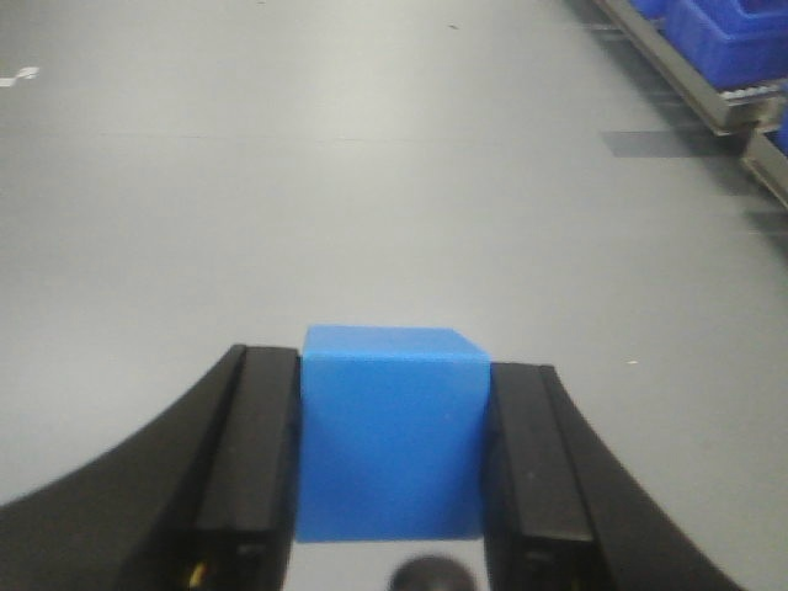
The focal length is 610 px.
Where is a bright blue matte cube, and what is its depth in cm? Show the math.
Position in the image: (392, 436)
Edges: (390, 540), (397, 328)
Span in pixels = sqrt((397 - 390)^2 + (540 - 328)^2) = 212 px
Actual span ≈ 4.1 cm
Depth = focal length * actual span / span in pixels = 610 * 4.1 / 212 = 11.8 cm
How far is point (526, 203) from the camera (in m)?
1.701
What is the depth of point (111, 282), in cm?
139.4
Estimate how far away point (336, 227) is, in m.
1.566
